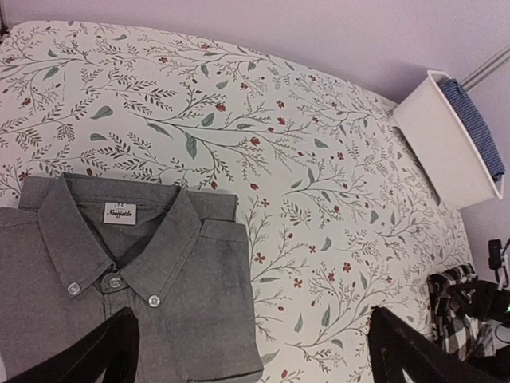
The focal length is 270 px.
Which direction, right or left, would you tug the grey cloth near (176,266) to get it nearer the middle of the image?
Right
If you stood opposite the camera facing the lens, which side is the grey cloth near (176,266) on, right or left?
Right
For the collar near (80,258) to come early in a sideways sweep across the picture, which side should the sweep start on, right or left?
Left
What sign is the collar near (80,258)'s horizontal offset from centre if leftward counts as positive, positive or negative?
Positive
